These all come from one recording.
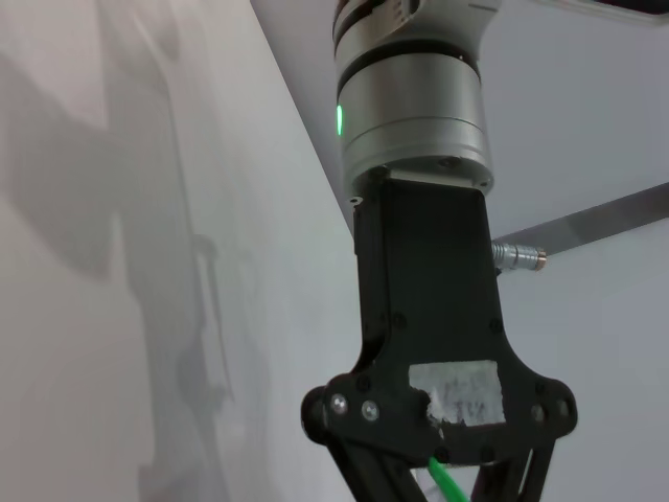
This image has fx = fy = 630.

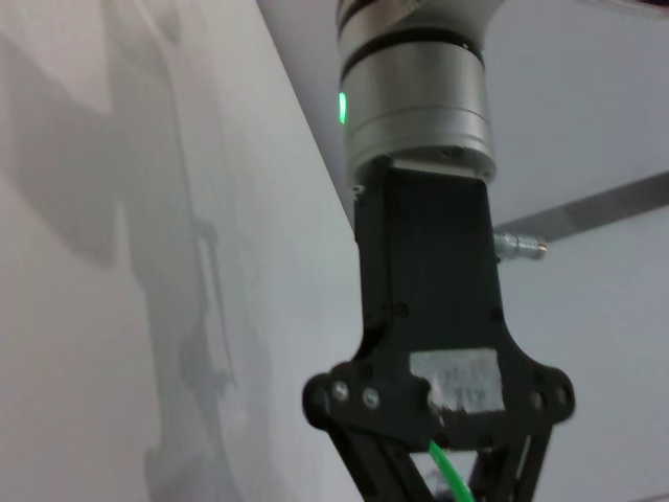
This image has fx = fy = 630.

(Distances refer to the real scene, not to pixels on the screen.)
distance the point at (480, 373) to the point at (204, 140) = 0.177 metres
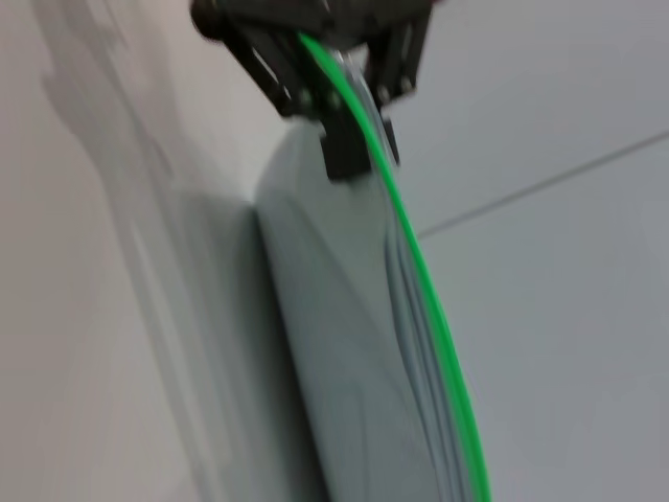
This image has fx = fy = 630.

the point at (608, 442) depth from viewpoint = 0.387 metres
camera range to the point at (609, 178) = 0.498 metres
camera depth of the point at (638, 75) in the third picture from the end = 0.582 metres
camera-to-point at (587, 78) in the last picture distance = 0.567 metres
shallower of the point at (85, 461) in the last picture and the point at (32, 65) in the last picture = The point at (85, 461) in the last picture
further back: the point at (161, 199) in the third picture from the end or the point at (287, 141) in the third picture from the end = The point at (287, 141) in the third picture from the end
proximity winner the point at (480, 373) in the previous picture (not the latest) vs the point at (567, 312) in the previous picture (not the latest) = The point at (480, 373) in the previous picture (not the latest)
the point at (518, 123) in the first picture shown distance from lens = 0.620 metres
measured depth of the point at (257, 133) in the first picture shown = 0.405 metres
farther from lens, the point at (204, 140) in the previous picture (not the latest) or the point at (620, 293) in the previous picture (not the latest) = The point at (620, 293) in the previous picture (not the latest)
